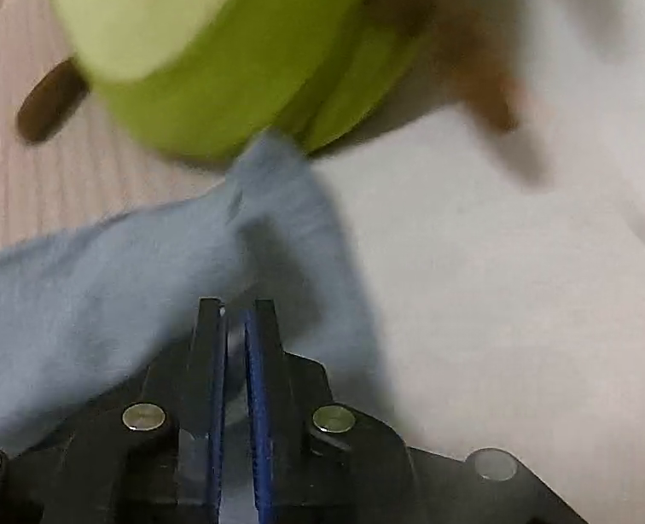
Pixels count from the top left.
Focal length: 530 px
> Taking depth into account, what's the distance between the point at x=4, y=498 and the point at x=615, y=337? No need to be exact.
160 millimetres
> Which one is farther, camera-wise: the point at x=61, y=146 or the point at x=390, y=214?
The point at x=61, y=146
> Can you see whether the point at x=372, y=117 or the point at x=4, y=498 is farther from the camera?
The point at x=372, y=117
> Depth reading at the point at x=416, y=415? No need to be exact.
150 millimetres
> i need the depth for the point at x=87, y=59
No need to be exact.
235 millimetres
> What distance separates the point at x=615, y=337 from the camera? No need to be exact.
145 millimetres
